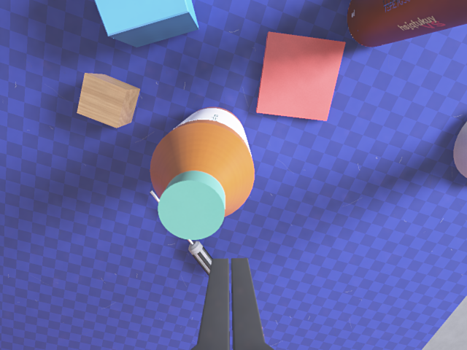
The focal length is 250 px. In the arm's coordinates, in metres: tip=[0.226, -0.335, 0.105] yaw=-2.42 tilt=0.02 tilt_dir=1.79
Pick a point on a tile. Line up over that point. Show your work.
Tile: pixel (298, 76)
Spot straight below the gripper: (230, 209)
Gap right in the image ~ 0.064 m
Gap up in the image ~ 0.078 m
Image right, in the arm's axes = (cos(yaw), sin(yaw)) = (cos(-2.42), sin(-2.42)) = (-0.751, -0.661)
Image up, in the arm's axes = (-sin(yaw), cos(yaw)) = (0.661, -0.751)
Move = gap right * image right + gap up * image up = 0.064 * (-0.751, -0.661) + 0.078 * (0.661, -0.751) = (0.003, -0.101) m
Target = tip + move = (0.226, -0.335) + (0.003, -0.101) = (0.229, -0.436) m
Length of the move = sqrt(0.003**2 + (-0.101)**2) = 0.101 m
Lined up before the move (within 0.02 m)? 0.101 >= 0.02, so no
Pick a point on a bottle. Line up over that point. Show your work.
Bottle: pixel (196, 190)
Spot straight below the gripper: (230, 209)
Gap right in the image ~ -0.015 m
Gap up in the image ~ 0.027 m
Image right, in the arm's axes = (cos(yaw), sin(yaw)) = (cos(-2.42), sin(-2.42)) = (-0.751, -0.661)
Image up, in the arm's axes = (-sin(yaw), cos(yaw)) = (0.661, -0.751)
Move = gap right * image right + gap up * image up = -0.015 * (-0.751, -0.661) + 0.027 * (0.661, -0.751) = (0.029, -0.010) m
Target = tip + move = (0.226, -0.335) + (0.029, -0.010) = (0.255, -0.345) m
Length of the move = sqrt(0.029**2 + (-0.010)**2) = 0.031 m
Lined up before the move (within 0.02 m)? 0.031 >= 0.02, so no
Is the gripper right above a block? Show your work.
Block: pixel (107, 100)
Spot straight below the gripper: (230, 209)
Gap right in the image ~ -0.104 m
Gap up in the image ~ 0.059 m
Image right, in the arm's axes = (cos(yaw), sin(yaw)) = (cos(-2.42), sin(-2.42)) = (-0.751, -0.661)
Image up, in the arm's axes = (-sin(yaw), cos(yaw)) = (0.661, -0.751)
Move = gap right * image right + gap up * image up = -0.104 * (-0.751, -0.661) + 0.059 * (0.661, -0.751) = (0.117, 0.024) m
Target = tip + move = (0.226, -0.335) + (0.117, 0.024) = (0.343, -0.311) m
Length of the move = sqrt(0.117**2 + 0.024**2) = 0.119 m
Lined up (within 0.02 m)? 0.119 >= 0.02, so no
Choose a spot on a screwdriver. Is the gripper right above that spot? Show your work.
Screwdriver: pixel (197, 250)
Spot straight below the gripper: (230, 209)
Gap right in the image ~ -0.039 m
Gap up in the image ~ -0.108 m
Image right, in the arm's axes = (cos(yaw), sin(yaw)) = (cos(-2.42), sin(-2.42)) = (-0.751, -0.661)
Image up, in the arm's axes = (-sin(yaw), cos(yaw)) = (0.661, -0.751)
Move = gap right * image right + gap up * image up = -0.039 * (-0.751, -0.661) + (-0.108) * (0.661, -0.751) = (-0.042, 0.107) m
Target = tip + move = (0.226, -0.335) + (-0.042, 0.107) = (0.184, -0.228) m
Length of the move = sqrt((-0.042)**2 + 0.107**2) = 0.115 m
Lined up (within 0.02 m)? 0.115 >= 0.02, so no
